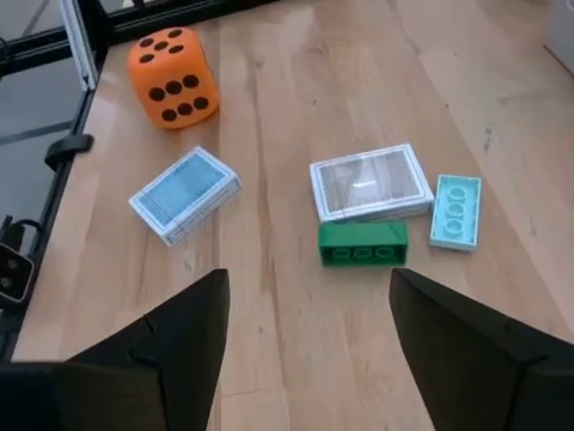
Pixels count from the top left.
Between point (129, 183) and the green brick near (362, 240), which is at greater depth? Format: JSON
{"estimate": "point (129, 183)"}
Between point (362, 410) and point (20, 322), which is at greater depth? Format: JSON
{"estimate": "point (20, 322)"}
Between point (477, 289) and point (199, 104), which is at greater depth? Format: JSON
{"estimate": "point (199, 104)"}
